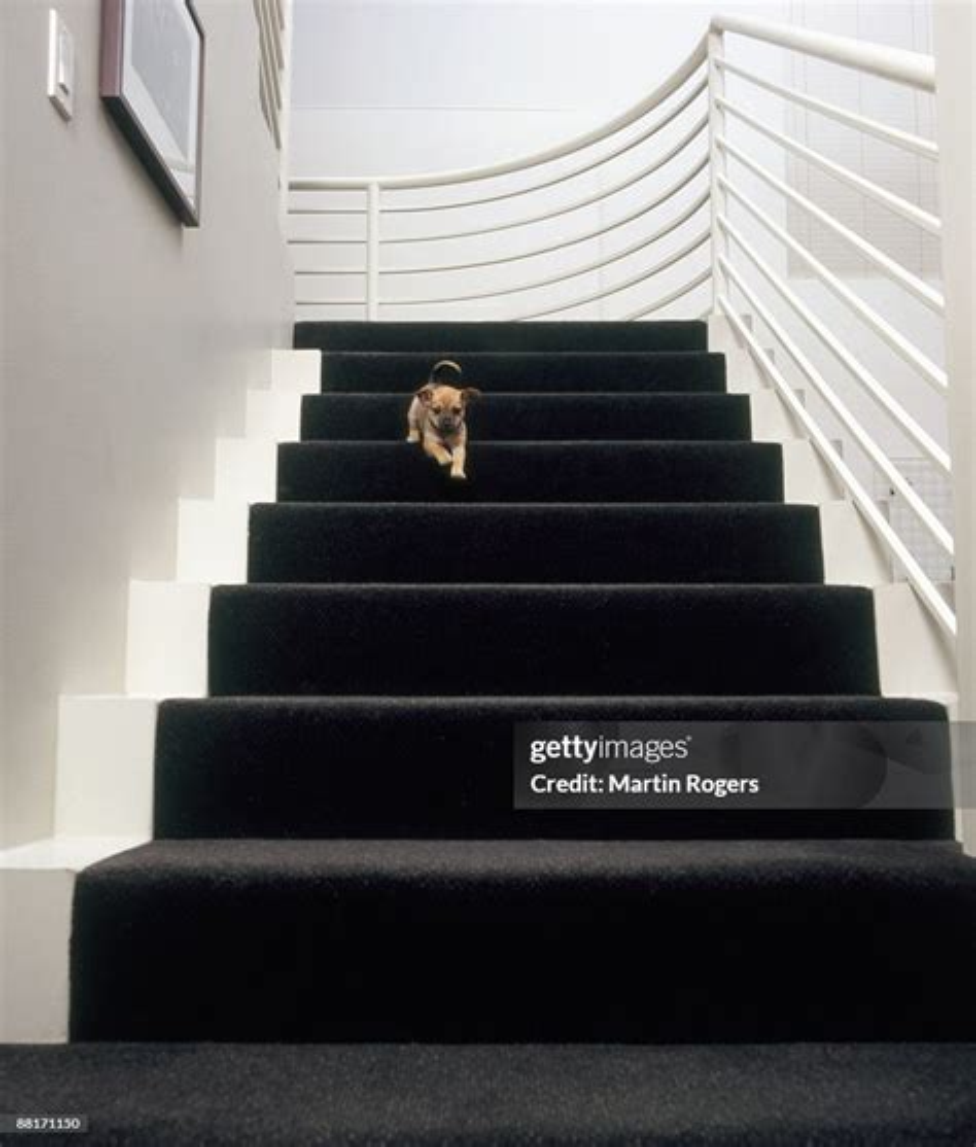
Give me the depth of the puppy near (x=441, y=416).
330 cm
Next, the distance between the point at (x=301, y=423) and the railing post near (x=715, y=153).
139 cm
Could you figure out which of the point at (x=462, y=670) and the railing post near (x=715, y=153) is farther away?
The railing post near (x=715, y=153)
